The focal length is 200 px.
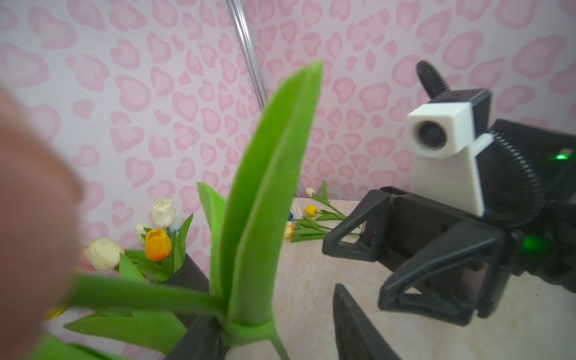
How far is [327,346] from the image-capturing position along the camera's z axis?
373 millimetres

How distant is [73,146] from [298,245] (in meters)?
0.561

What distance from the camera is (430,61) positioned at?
497 millimetres

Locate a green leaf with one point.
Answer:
[268, 187]

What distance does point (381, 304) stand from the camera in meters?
0.115

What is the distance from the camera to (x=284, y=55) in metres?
0.668

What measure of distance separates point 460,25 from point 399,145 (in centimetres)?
28.4

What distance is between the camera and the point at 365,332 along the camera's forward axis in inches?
2.52

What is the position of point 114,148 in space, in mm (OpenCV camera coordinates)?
(-345, -61, 419)

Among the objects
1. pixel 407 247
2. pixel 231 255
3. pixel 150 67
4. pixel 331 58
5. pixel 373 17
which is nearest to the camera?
pixel 231 255

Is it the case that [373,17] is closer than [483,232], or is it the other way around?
[483,232]

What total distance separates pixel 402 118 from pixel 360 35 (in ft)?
0.800

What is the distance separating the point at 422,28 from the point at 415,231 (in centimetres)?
53.6

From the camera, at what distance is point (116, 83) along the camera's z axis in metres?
0.424

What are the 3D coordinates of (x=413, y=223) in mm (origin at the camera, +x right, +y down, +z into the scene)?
(114, 35, 172)

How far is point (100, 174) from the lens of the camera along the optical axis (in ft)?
1.309

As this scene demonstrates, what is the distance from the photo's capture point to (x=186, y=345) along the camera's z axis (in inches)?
2.41

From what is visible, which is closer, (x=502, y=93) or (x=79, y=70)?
(x=79, y=70)
